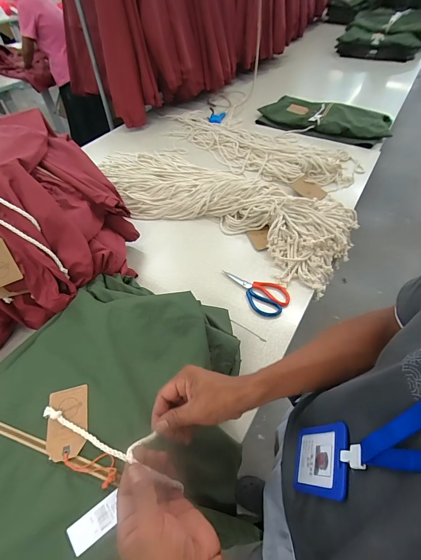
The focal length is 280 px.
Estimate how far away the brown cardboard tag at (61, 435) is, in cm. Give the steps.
Edges: (65, 389), (62, 461)
Physical size ≈ 10.9 cm
Size in the image = sqrt((65 - 62)^2 + (461 - 389)^2) = 72 px
Distance = focal length * physical size / size in the image = 280 * 10.9 / 72 = 42.4 cm
